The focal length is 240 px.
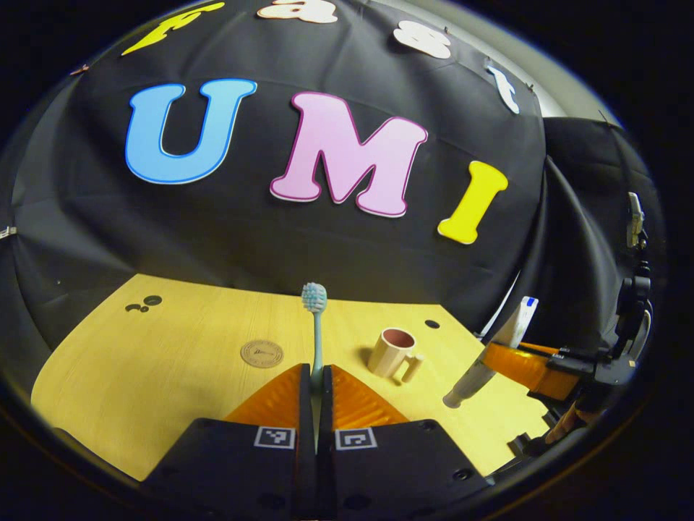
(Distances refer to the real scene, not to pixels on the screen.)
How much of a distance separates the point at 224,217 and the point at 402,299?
630 millimetres

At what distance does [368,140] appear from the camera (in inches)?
19.21

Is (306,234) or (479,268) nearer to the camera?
(306,234)

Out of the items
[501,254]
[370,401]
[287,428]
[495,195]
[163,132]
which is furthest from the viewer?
[501,254]

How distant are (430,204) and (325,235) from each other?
12.57 inches

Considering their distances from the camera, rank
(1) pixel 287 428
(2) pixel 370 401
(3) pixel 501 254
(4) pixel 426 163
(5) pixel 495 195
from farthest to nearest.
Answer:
(3) pixel 501 254, (5) pixel 495 195, (4) pixel 426 163, (2) pixel 370 401, (1) pixel 287 428

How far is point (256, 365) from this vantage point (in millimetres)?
394

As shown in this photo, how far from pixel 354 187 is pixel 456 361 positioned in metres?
0.59

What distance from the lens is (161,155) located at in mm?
342

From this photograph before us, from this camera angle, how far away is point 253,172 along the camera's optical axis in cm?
45.3

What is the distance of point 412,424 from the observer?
61 mm

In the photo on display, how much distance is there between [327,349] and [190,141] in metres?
0.63

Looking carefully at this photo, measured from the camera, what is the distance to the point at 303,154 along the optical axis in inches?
18.27

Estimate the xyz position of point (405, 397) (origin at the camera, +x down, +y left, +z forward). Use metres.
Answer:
(0.312, -0.129, 0.385)

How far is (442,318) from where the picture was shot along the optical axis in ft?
2.56

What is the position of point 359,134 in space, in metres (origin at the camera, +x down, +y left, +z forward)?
(-0.337, -0.040, 0.476)

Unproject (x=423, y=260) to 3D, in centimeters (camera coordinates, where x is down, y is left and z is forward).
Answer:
(0.1, -24.7, 71.9)

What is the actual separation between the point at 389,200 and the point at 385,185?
4.7 centimetres

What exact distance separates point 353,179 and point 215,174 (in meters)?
0.33

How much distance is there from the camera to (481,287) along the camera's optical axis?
838 mm

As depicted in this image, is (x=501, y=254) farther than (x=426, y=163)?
Yes

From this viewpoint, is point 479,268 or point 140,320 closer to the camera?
point 140,320

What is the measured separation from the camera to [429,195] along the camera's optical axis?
0.61 m
